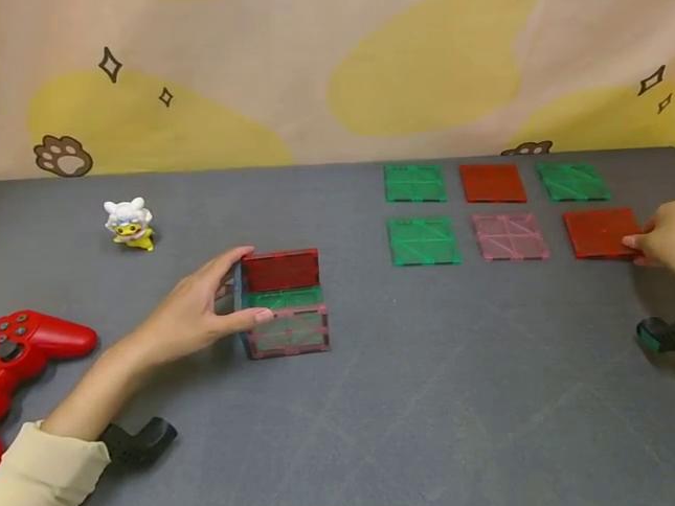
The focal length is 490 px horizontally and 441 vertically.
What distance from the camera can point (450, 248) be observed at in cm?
58.4

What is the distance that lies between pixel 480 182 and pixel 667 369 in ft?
1.025

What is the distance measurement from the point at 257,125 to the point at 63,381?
0.390 metres

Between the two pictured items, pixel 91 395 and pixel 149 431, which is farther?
pixel 149 431

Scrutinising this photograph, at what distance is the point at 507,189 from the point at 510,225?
0.072 m

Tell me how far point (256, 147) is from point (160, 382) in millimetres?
359

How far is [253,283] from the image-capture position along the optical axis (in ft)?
1.727

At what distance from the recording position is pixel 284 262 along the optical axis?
500 millimetres

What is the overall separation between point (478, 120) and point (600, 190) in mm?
186

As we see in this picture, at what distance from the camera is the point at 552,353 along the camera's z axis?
1.641ft

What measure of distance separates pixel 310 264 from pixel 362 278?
0.256 feet

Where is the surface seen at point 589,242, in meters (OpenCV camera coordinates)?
(0.296, -0.015, 0.584)

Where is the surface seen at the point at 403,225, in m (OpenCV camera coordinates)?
(0.082, -0.039, 0.611)

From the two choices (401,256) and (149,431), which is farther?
(401,256)

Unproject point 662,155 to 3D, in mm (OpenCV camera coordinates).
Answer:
(456, -153, 689)

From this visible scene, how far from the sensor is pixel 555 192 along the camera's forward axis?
0.641 metres

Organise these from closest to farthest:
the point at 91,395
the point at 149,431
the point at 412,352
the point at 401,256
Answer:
1. the point at 91,395
2. the point at 149,431
3. the point at 412,352
4. the point at 401,256

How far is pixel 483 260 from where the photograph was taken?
0.576 meters

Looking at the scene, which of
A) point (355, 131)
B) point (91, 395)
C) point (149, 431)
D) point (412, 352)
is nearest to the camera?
point (91, 395)

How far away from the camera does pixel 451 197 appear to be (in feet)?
2.105

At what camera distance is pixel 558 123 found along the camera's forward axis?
25.53 inches

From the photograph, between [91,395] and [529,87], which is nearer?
[91,395]

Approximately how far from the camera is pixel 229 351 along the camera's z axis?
0.500m
